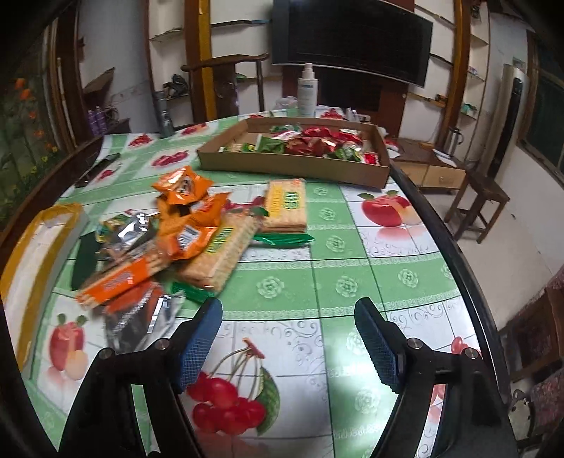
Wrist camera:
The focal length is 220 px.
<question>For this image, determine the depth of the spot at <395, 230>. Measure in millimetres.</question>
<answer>Around 235mm.</answer>
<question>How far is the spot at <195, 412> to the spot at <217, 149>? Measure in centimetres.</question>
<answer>Around 39.0cm.</answer>
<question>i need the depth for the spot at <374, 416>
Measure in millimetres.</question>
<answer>Around 108mm.</answer>
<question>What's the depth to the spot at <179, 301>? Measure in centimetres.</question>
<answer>Around 16.5cm.</answer>
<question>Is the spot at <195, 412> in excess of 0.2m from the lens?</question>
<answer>No.</answer>
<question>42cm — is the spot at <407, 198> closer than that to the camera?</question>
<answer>Yes.</answer>
